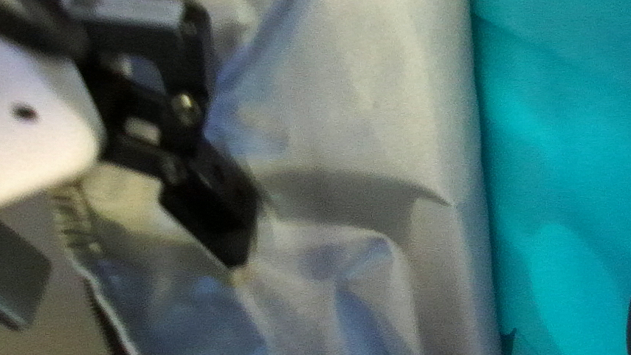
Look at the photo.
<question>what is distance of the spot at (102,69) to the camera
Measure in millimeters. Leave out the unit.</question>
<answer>239</answer>
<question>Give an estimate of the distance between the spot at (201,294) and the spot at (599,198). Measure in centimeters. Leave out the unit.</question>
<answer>15.8</answer>
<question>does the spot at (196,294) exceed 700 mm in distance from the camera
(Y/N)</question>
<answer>N</answer>
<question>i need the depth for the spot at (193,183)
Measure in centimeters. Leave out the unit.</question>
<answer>25.4</answer>
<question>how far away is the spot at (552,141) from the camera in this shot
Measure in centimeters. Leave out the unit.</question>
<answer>21.1</answer>
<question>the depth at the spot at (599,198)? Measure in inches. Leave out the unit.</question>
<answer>7.6</answer>
